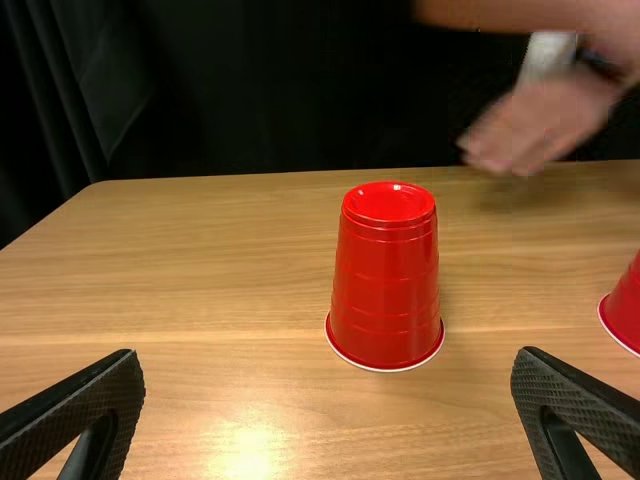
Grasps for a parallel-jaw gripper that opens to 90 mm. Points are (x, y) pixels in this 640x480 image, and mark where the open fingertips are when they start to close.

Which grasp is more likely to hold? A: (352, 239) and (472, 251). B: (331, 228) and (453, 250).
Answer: B

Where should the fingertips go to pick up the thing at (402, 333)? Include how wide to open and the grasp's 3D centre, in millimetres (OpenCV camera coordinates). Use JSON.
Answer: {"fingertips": [[323, 242], [454, 247]], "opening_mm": 86, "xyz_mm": [43, 5, 262]}

